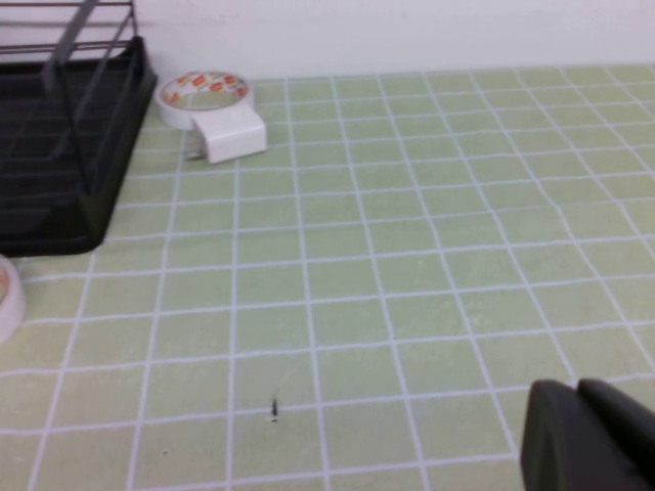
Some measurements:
The direct distance between the rack seen at (x=61, y=174) and the surface at (x=605, y=472) works out to 0.438 m.
The rack seen at (x=61, y=174) lies at roughly 0.449 m from the camera.
The camera is separated from the surface at (x=649, y=240) by 0.444 m.
Relative to the camera, the surface at (x=172, y=57) sits at a depth of 0.638 m.
The Euclidean distance from the surface at (x=649, y=240) to the surface at (x=172, y=57) measures 0.473 m.
Straight-line distance, the surface at (x=313, y=303) to the surface at (x=486, y=325): 0.109 m.
The estimated depth of the surface at (x=486, y=325) from the camera is 0.383 m.
The distance from the camera to the surface at (x=605, y=472) is 0.085 m.
